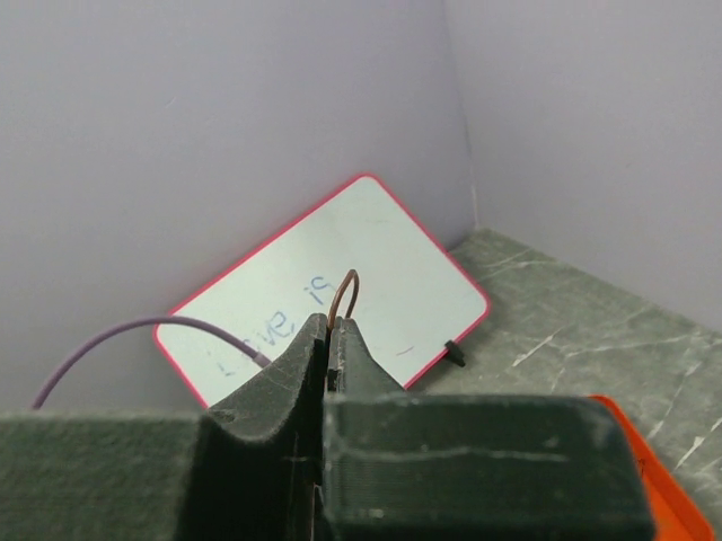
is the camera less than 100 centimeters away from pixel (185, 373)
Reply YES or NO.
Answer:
YES
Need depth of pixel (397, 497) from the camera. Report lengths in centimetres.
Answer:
About 3.0 centimeters
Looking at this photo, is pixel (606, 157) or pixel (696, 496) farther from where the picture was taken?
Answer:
Pixel (606, 157)
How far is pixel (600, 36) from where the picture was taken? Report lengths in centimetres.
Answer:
About 59.2 centimeters
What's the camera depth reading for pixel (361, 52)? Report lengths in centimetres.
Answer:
About 72.2 centimeters
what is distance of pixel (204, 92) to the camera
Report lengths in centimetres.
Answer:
About 62.3 centimeters
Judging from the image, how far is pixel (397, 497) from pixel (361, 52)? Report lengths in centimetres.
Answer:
About 77.0 centimeters
